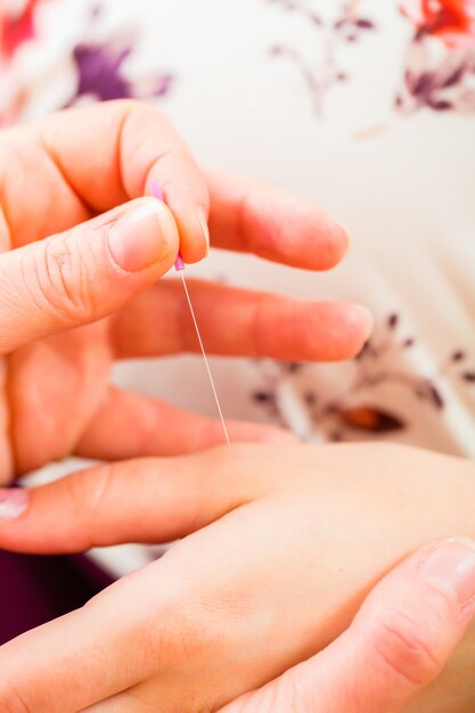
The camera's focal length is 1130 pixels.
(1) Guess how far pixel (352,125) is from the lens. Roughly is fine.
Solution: 9 in
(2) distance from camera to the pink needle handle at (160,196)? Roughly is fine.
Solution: 8 in
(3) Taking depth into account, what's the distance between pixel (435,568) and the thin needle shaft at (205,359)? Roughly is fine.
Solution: 3 in
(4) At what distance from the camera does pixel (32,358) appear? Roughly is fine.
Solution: 9 in
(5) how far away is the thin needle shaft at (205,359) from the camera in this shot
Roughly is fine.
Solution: 9 in
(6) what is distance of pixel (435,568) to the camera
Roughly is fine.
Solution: 8 in
